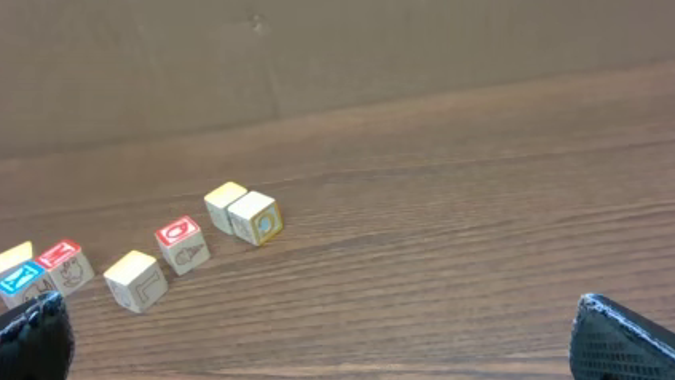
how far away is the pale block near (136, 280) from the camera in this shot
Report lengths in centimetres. 37.8 cm
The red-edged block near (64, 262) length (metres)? 0.040 m
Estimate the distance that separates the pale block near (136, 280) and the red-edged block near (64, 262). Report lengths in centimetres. 8.3 cm
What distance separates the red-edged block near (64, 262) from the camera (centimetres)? 41.7 cm
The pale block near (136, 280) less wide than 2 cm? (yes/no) no
